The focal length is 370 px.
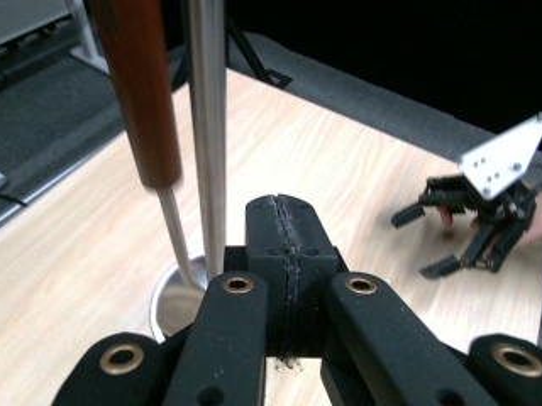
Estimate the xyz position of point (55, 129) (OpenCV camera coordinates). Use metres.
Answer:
(-0.911, -0.311, 1.481)

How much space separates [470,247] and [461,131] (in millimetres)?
1430

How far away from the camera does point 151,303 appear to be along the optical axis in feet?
1.30

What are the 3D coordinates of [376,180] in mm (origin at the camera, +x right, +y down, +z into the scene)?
(153, -33, 548)

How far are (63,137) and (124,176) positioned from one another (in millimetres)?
1180

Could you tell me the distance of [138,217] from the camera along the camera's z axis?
46.8 cm

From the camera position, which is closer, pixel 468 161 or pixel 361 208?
pixel 468 161

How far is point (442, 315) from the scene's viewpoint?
43.1cm

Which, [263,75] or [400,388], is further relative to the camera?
[263,75]

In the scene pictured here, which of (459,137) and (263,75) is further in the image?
(459,137)

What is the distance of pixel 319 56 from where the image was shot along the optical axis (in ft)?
5.30

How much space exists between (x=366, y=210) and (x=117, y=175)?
13.78 inches

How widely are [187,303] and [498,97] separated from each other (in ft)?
4.46

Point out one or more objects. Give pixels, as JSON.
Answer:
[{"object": "utensil", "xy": [139, 93]}, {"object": "pole", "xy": [209, 127]}]

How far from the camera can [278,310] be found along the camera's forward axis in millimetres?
82

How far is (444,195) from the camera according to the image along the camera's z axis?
1.444ft

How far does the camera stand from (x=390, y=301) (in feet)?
0.23

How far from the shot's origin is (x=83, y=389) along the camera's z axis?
4.9cm
